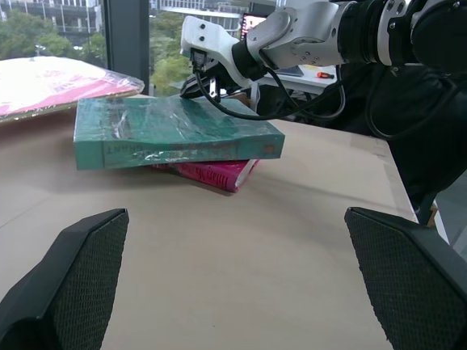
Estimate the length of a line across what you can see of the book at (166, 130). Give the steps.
True size ~ 23.3 cm
Edge pixels: (74, 135), (272, 125)
Size in pixels = sqrt((272 - 74)**2 + (135 - 125)**2) = 198 px
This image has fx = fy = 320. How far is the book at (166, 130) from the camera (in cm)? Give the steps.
Depth = focal length * true size / size in pixels = 320 * 23.3 / 198 = 37.7 cm
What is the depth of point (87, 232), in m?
0.074
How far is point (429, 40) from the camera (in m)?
0.255
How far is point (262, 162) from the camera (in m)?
0.453
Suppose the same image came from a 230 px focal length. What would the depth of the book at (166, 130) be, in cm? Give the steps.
Depth = focal length * true size / size in pixels = 230 * 23.3 / 198 = 27.1 cm
